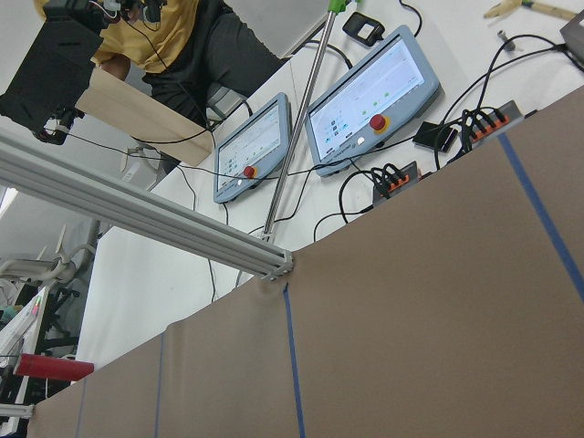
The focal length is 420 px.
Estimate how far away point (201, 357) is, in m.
0.822
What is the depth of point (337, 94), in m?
0.937
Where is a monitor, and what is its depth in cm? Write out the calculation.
Pixel: (394, 84)
Endpoints: (311, 151), (424, 58)
Size in the image = sqrt((424 - 311)^2 + (151 - 58)^2) = 146 px
True size: about 29.1 cm
Distance from the camera = focal length * true size / size in the image = 420 * 29.1 / 146 = 83.7 cm
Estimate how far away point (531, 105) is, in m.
0.633
